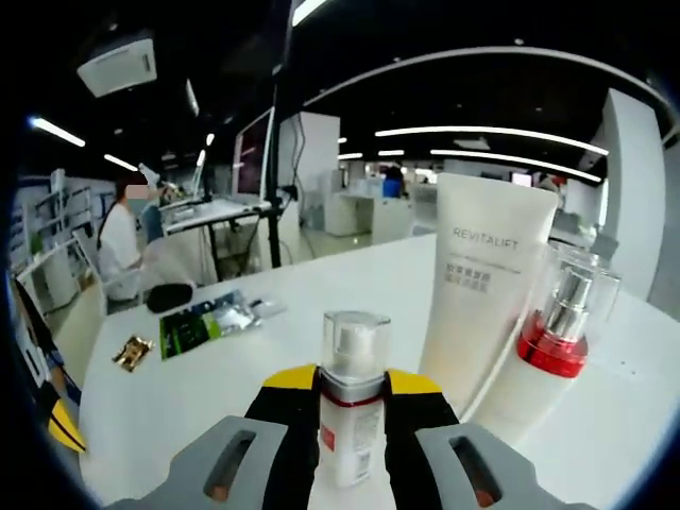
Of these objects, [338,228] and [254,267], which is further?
[338,228]

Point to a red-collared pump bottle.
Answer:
(550, 356)

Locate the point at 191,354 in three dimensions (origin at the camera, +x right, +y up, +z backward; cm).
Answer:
(-19.6, -10.6, -20.5)

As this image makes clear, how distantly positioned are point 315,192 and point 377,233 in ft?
5.180

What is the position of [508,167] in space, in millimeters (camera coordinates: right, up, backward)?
(2948, 1899, -3261)

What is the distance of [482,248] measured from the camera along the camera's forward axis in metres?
0.089

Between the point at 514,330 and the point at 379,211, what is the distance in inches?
107.28

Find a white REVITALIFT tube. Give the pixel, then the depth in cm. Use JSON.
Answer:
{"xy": [486, 298], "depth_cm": 9.0}

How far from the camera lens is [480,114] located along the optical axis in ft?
9.268

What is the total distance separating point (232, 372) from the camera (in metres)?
0.195

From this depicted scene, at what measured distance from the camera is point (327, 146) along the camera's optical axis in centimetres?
355.8

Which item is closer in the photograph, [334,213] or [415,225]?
[415,225]

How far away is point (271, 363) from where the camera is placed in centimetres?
21.6

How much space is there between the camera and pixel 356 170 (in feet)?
13.747

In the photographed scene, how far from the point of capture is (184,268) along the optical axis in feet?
3.851

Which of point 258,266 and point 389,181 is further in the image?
point 389,181

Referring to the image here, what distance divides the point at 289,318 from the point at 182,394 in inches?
7.17

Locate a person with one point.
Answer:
[119, 250]

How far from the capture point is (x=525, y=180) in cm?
307.8

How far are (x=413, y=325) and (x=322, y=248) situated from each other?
2757 mm

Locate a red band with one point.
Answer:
(353,402)
